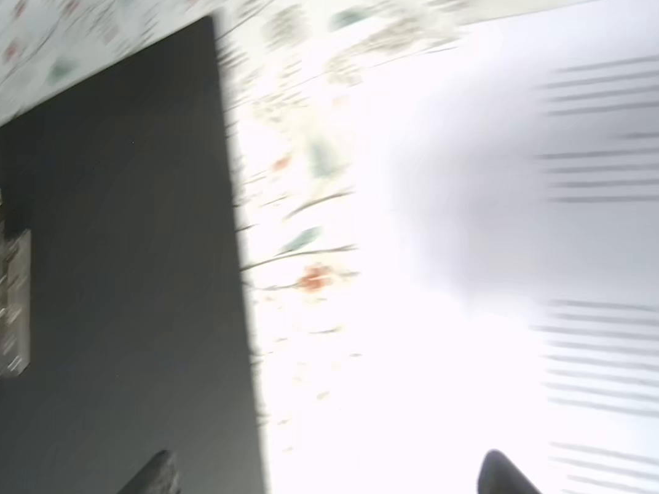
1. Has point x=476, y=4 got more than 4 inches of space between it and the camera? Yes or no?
Yes
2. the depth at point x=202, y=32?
Roughly 11.3 inches
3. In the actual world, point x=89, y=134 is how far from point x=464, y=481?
Roughly 13.1 inches
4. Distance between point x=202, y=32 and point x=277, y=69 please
Roughly 2.8 inches
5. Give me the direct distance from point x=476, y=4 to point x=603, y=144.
Roughly 3.7 inches
